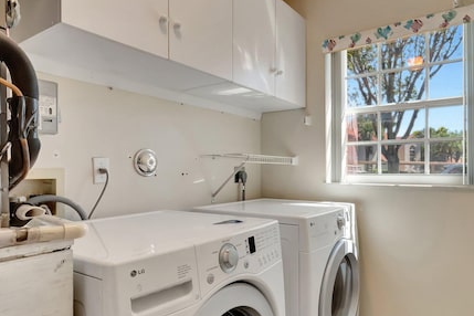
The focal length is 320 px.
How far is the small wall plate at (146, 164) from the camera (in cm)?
169.1
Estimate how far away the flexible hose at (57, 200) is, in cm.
127.1
